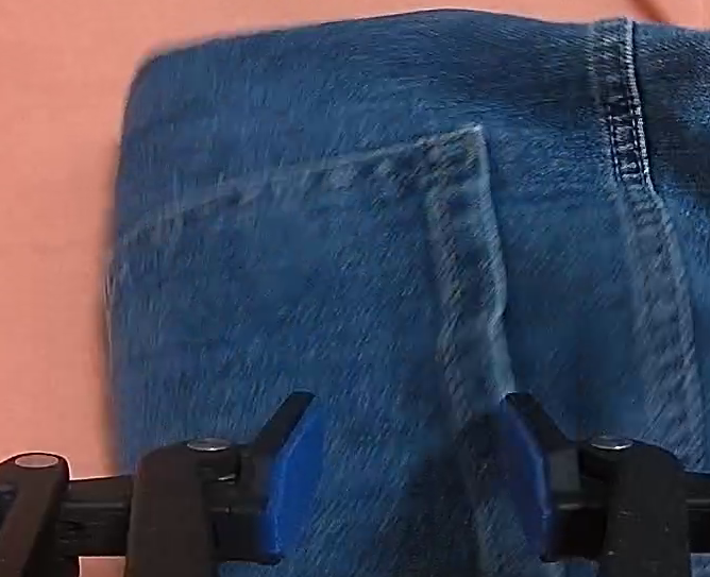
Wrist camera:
The distance from the camera to point (243, 479) is 103 millimeters.
Comparing how far point (86, 87) and point (21, 403) are from the camera, the farther is point (86, 87).
Comparing point (552, 460) and point (622, 404), the smaller distance from the camera belongs to point (552, 460).
Between point (29, 429) and point (41, 255), the one more in the foreground is point (29, 429).
